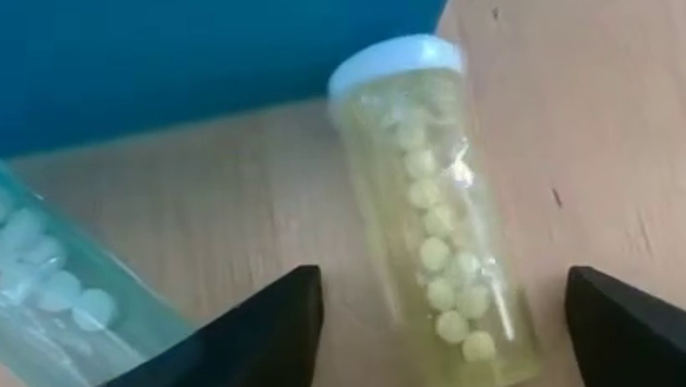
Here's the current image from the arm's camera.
<question>Which arrow key, right or left, moves a cursor on this image from the teal bottle at pixel 10,268 toward the pale green bottle at pixel 435,242?</question>
<answer>right</answer>
<question>Could the gripper sweep through the whole left half of the photo and hit the teal bottle at pixel 10,268?</question>
<answer>yes</answer>
